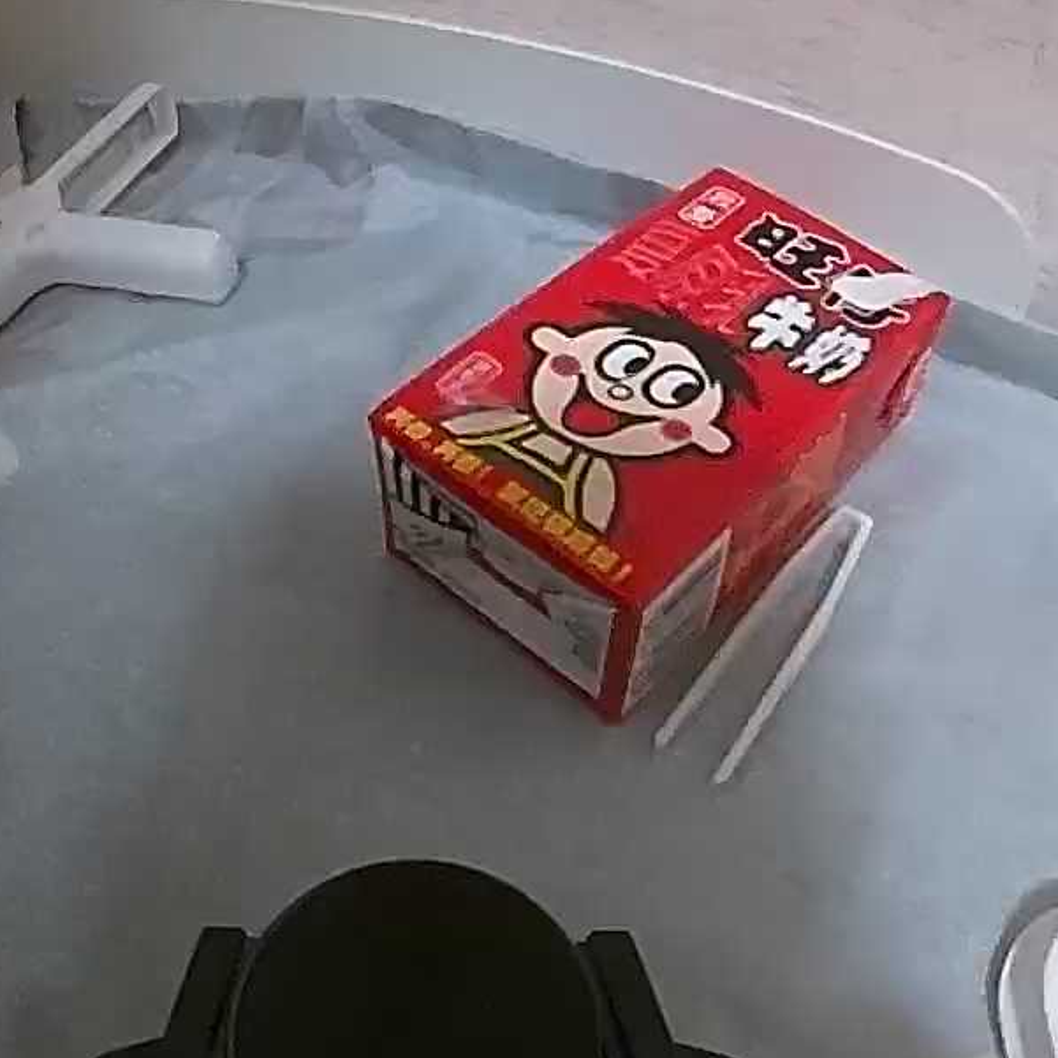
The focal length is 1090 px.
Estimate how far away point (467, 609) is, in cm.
16.0
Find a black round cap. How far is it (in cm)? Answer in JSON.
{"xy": [414, 1048], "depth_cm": 9.1}
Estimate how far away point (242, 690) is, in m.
0.157
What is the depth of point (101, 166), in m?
0.215
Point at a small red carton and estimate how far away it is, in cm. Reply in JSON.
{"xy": [601, 469], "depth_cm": 13.4}
